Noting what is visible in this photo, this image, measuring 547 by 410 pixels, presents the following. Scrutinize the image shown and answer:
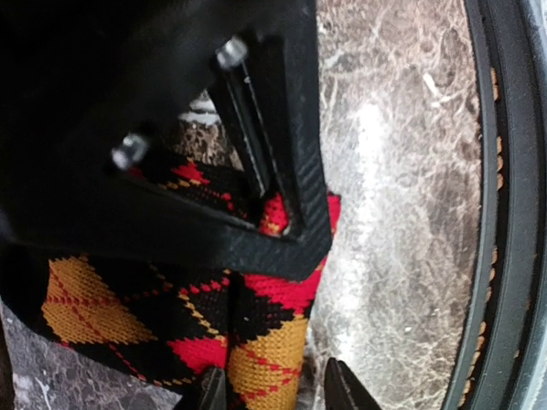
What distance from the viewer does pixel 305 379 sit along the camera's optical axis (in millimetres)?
105

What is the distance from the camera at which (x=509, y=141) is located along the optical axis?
0.383 ft

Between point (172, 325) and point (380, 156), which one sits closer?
point (172, 325)

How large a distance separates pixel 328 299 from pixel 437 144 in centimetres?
7.5

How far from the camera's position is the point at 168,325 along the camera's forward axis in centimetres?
9.0

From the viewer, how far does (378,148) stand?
11.2cm

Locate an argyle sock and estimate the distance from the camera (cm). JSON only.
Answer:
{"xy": [166, 329], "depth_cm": 9.0}

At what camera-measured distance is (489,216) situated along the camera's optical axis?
0.112 meters

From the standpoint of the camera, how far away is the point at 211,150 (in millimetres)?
109

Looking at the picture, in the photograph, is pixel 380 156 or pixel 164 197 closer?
pixel 164 197

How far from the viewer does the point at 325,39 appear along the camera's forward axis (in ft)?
0.375

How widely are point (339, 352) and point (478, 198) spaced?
85 mm

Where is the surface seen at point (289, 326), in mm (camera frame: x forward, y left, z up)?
(85, -5, -35)

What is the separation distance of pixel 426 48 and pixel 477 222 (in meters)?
0.078

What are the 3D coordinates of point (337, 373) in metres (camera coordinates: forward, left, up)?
(0.076, -0.018, -0.046)

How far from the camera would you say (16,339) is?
10.0cm

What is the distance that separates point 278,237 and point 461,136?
9.5 cm
